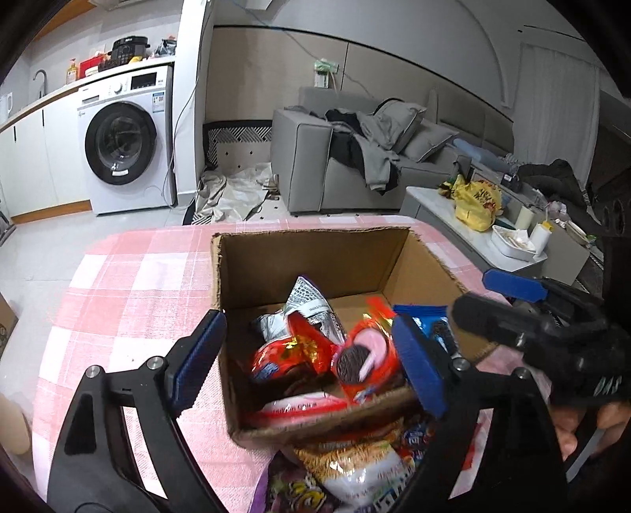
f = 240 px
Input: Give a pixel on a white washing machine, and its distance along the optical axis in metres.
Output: (x=126, y=145), 1.3 m
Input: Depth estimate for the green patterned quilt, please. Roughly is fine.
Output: No green patterned quilt in view
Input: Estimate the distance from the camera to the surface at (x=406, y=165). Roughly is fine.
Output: 2.0 m
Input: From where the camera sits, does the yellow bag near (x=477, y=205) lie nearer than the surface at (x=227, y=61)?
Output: Yes
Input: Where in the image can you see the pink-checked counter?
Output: (x=130, y=284)
